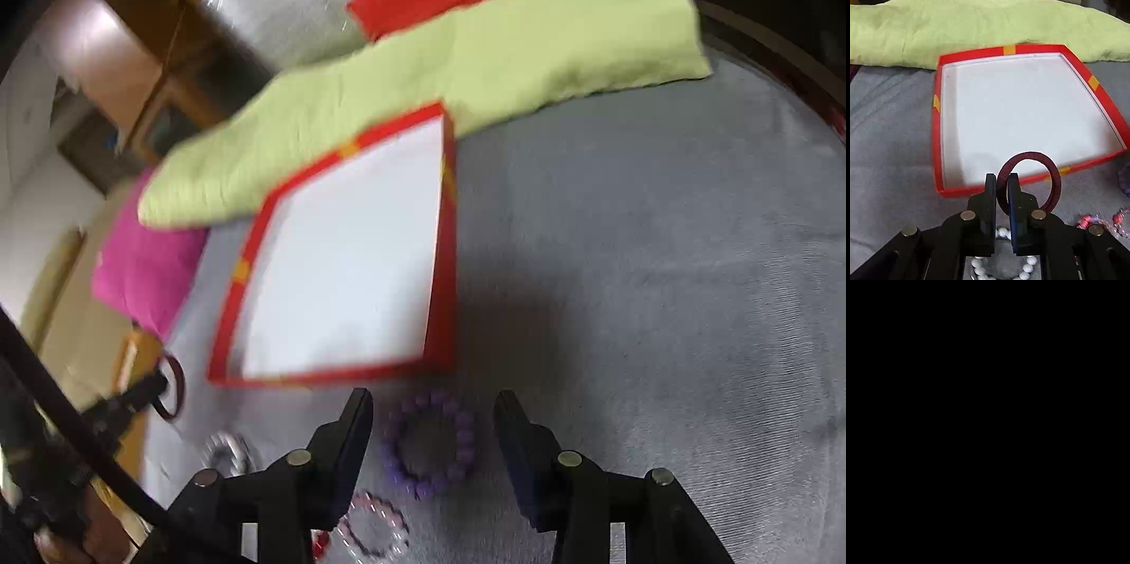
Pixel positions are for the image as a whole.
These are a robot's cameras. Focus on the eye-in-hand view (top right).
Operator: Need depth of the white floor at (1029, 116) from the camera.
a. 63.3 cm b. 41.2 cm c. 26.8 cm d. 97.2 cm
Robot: c. 26.8 cm
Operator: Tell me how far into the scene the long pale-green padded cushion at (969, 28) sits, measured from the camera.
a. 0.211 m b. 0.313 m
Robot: b. 0.313 m
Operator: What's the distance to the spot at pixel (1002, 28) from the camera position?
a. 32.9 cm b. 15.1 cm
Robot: a. 32.9 cm
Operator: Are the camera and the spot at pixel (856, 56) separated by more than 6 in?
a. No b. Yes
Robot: b. Yes
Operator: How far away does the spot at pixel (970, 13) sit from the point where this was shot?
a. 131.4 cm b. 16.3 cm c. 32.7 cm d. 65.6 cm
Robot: c. 32.7 cm
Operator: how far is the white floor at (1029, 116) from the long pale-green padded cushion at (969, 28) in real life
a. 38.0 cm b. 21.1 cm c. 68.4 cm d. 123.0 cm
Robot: b. 21.1 cm
